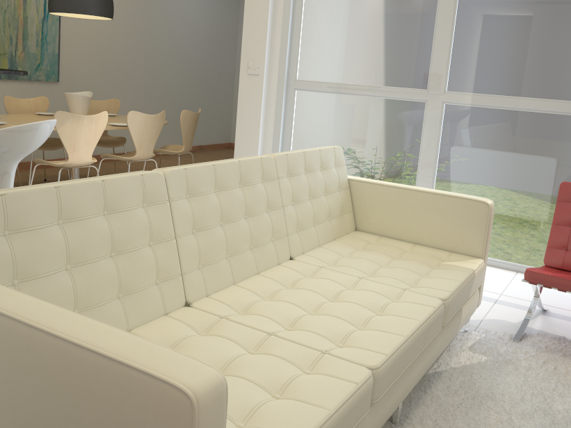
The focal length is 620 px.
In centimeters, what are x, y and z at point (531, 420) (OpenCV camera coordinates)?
(98, 83, 256)

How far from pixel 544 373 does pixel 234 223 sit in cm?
165

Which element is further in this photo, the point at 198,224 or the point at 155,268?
the point at 198,224

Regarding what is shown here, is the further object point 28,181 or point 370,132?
point 28,181

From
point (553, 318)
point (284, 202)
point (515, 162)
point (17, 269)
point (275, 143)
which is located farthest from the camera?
point (275, 143)

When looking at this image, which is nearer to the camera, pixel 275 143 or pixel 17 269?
pixel 17 269

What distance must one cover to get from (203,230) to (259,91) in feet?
10.4

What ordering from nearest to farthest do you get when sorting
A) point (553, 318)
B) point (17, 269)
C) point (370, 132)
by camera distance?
point (17, 269) → point (553, 318) → point (370, 132)

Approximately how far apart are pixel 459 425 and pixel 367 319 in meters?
0.60

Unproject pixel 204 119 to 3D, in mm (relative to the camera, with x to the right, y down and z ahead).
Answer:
(-1311, -1518, 9813)

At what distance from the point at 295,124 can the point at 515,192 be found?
1.89 m

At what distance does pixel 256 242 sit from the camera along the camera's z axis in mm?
2674

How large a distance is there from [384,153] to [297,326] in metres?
3.07

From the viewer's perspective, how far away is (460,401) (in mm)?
2660

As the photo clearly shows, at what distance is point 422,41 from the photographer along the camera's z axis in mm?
4737

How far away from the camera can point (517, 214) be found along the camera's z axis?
4604 mm

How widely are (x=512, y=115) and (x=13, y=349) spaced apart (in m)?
4.02

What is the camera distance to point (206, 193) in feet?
7.86

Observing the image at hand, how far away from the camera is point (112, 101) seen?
22.6ft

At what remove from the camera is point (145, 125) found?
17.8 feet

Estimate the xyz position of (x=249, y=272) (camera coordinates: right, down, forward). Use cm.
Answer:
(-15, 25, 259)

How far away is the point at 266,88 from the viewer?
210 inches

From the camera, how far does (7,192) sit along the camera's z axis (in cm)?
164
